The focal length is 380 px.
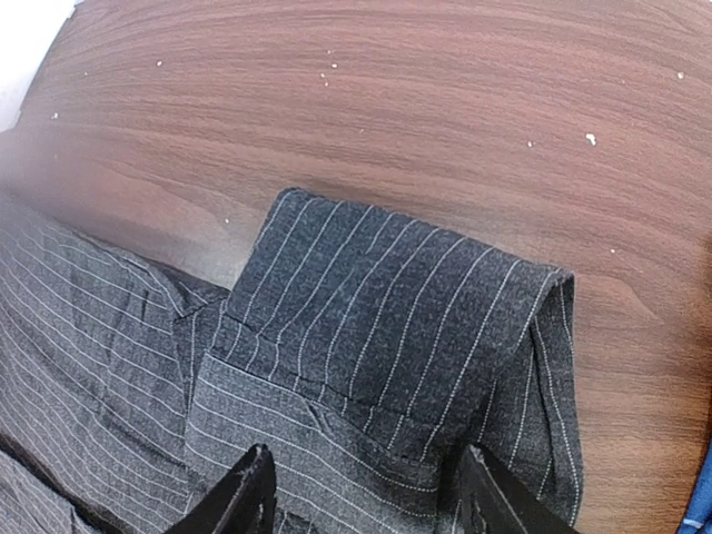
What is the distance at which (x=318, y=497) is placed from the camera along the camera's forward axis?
0.449 ft

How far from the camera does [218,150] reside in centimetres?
18.9

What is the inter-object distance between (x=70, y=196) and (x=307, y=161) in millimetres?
192

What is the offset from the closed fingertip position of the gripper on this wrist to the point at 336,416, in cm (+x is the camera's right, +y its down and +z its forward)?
(-1.1, 0.3, 4.4)

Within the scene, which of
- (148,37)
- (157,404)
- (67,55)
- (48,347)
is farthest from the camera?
(67,55)

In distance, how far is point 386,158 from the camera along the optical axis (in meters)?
0.17

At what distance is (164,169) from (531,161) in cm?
19.6

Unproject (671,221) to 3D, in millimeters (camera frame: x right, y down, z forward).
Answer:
(142, -20, 132)

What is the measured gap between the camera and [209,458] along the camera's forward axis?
0.15 metres

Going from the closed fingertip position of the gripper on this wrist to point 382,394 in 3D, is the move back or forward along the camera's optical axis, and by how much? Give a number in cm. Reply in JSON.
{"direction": "forward", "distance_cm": 4.0}

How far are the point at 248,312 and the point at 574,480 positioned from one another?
0.495ft

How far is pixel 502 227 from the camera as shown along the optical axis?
0.15 m

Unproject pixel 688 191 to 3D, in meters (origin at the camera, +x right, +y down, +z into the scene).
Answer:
(0.156, -0.035, 0.131)

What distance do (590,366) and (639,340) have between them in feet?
0.09

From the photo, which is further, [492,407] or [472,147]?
[472,147]

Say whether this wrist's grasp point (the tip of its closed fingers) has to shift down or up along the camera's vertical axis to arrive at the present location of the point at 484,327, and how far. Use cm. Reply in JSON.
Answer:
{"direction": "up", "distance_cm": 3.4}

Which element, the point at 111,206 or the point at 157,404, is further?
the point at 111,206

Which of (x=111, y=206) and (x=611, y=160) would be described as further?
(x=111, y=206)

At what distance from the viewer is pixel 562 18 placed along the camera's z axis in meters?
0.16

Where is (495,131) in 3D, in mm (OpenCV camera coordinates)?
(61, -61, 158)

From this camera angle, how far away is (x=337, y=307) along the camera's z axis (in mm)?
139

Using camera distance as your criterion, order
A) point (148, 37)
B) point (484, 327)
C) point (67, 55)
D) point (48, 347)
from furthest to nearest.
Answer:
1. point (67, 55)
2. point (148, 37)
3. point (48, 347)
4. point (484, 327)

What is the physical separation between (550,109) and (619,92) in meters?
0.04

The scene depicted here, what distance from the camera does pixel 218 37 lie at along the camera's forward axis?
211 mm

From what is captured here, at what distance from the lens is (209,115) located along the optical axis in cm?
19.6

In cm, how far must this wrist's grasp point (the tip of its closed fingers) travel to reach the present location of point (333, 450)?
4.9

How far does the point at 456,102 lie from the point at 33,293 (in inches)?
11.99
